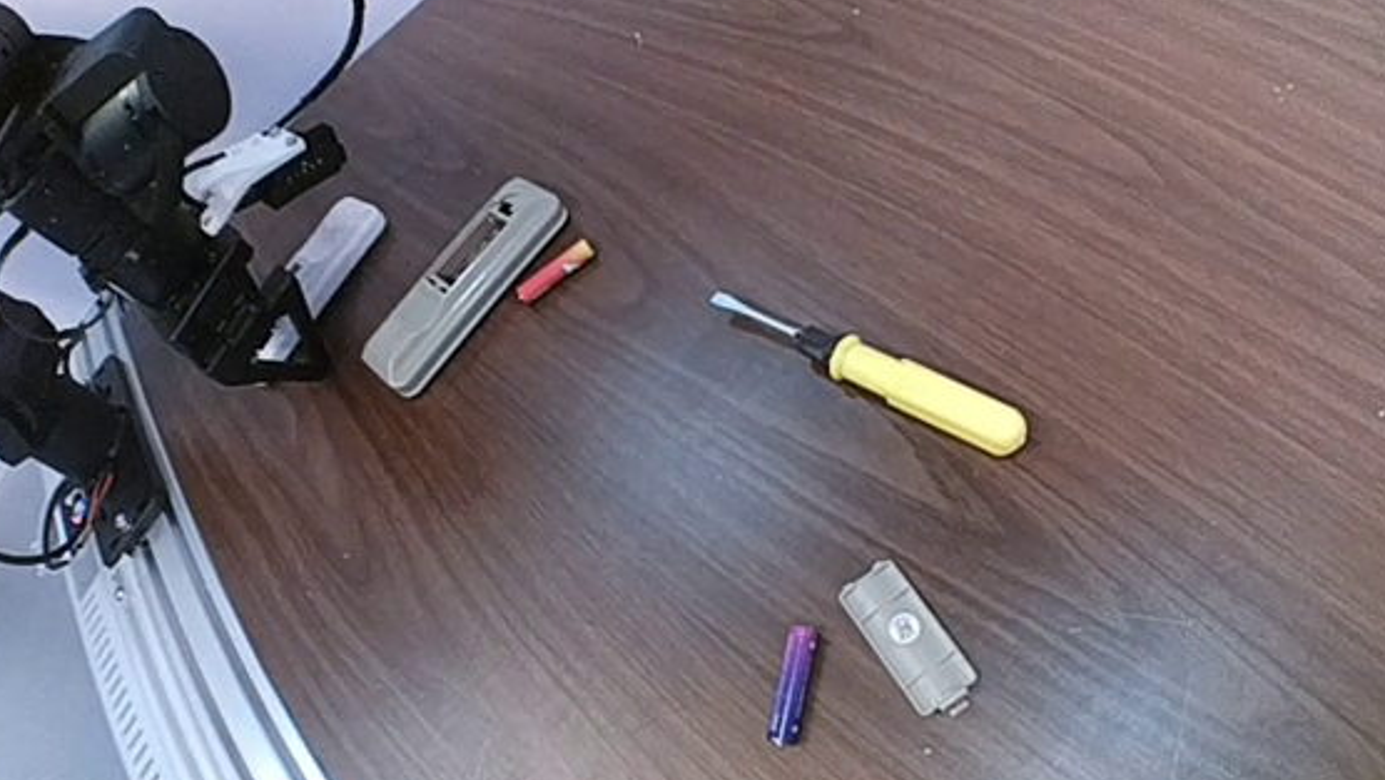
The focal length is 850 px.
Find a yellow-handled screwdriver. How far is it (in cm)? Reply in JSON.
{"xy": [952, 407], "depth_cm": 31.4}
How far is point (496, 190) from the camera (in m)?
0.467
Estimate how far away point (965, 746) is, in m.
0.273
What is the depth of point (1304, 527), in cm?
26.9
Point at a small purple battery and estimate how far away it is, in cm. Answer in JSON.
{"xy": [803, 639], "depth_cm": 29.7}
